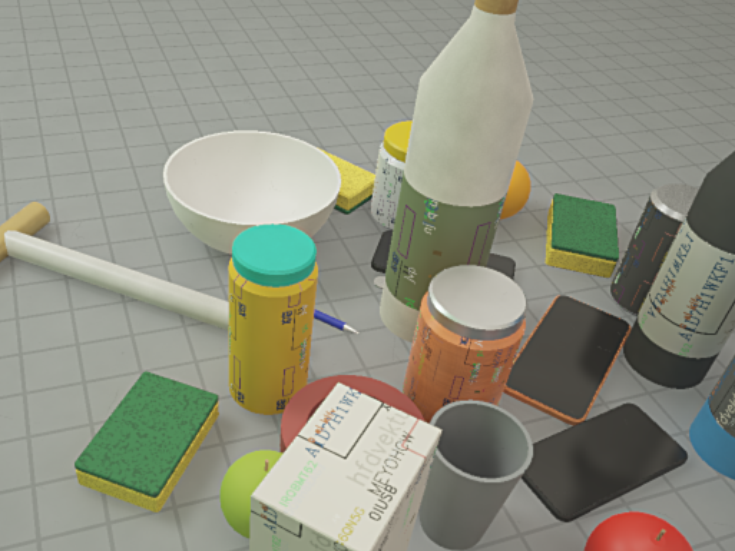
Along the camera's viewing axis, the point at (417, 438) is forty-one centimetres out.
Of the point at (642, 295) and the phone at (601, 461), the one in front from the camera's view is the phone at (601, 461).
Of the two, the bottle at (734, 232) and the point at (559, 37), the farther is the point at (559, 37).
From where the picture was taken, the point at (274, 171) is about eighty-five centimetres away.
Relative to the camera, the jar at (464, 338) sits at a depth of fifty-seven centimetres.
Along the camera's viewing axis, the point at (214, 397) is sixty centimetres out.
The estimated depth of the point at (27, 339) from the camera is sixty-five centimetres.
